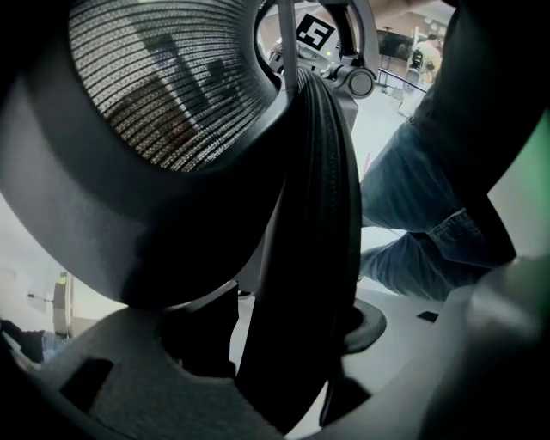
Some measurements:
(1) i need the depth for the surface at (354, 133)
[feet] No need to be exact. Write numbers in words.
Solution: five feet
